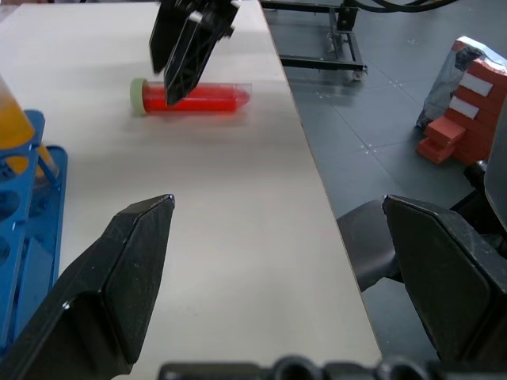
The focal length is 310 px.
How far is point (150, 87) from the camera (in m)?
0.303
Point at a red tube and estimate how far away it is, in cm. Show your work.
Pixel: (208, 96)
Edge pixels: (131, 96), (249, 96)
Apparent size = 249 - 131 = 118 px
True size ≈ 11.5 cm
Distance = focal length · true size / apparent size = 310 · 11.5 / 118 = 30.2 cm
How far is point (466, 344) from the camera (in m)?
0.066
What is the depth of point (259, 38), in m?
0.446
